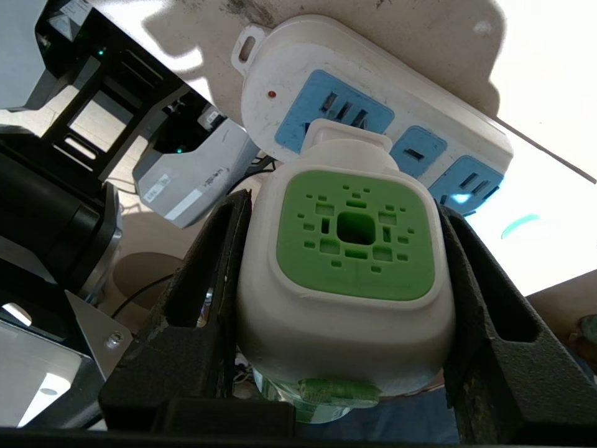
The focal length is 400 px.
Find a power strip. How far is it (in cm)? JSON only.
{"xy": [319, 73], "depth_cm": 15.4}
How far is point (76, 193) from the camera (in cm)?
39.7
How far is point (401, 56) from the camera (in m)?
0.17
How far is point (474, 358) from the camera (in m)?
0.08
